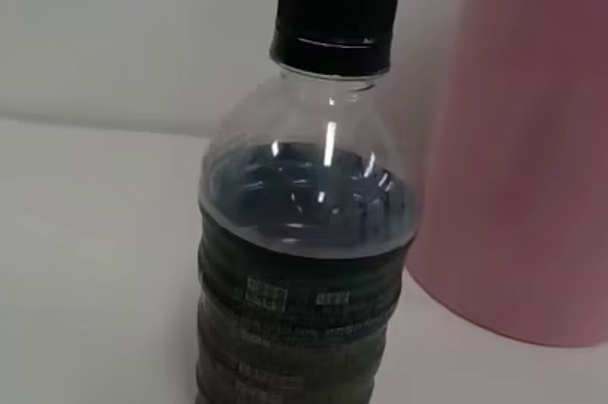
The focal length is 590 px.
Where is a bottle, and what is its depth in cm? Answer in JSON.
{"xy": [304, 231], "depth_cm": 15.7}
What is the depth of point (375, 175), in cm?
16.0
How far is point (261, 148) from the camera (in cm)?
15.8
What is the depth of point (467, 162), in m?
0.301
